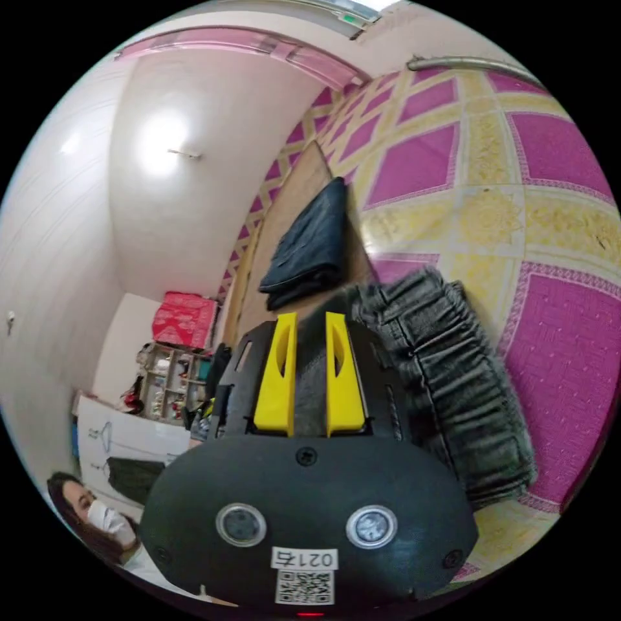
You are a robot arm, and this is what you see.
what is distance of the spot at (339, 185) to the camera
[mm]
approximately 391 mm

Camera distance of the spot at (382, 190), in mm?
approximately 295 mm

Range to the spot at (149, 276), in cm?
approximately 247.7 cm

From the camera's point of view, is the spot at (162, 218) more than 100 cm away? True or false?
true

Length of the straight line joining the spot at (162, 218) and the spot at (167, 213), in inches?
approximately 5.1 in

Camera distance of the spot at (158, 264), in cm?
approximately 230.8 cm

